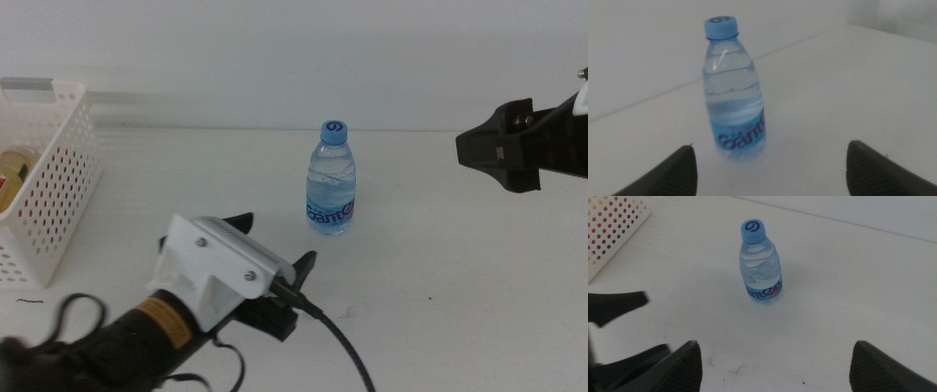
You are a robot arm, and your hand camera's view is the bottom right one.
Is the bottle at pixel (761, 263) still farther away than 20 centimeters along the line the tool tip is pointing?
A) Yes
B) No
A

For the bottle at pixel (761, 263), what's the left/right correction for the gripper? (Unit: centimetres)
left: 0.8 centimeters

